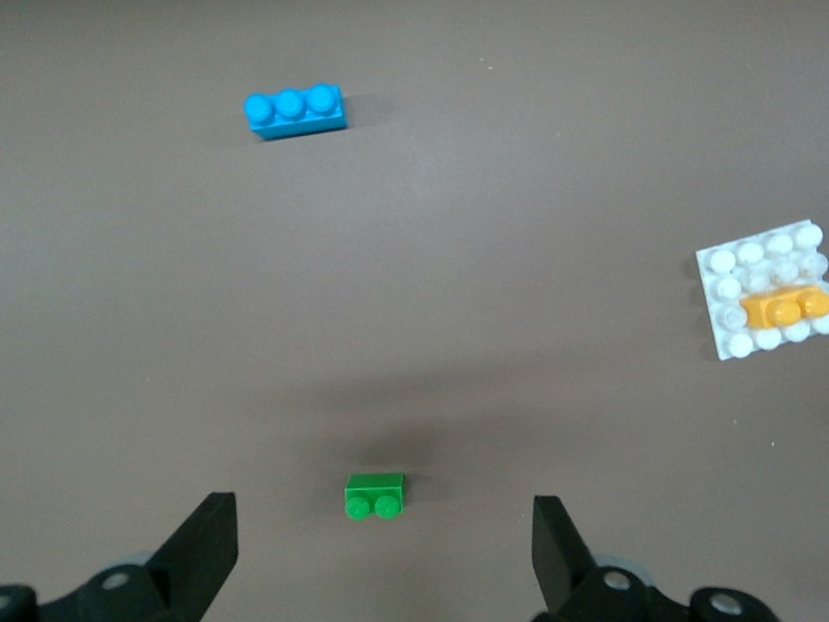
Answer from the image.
Prompt: How wide is the green brick seen at (376, 496), so I know how far to open the claw?
Response: Approximately 6.5 cm

Prompt: How far apart are the blue brick seen at (294, 112) and the green brick seen at (376, 496) in real space, point to point?
Response: Approximately 40.9 cm

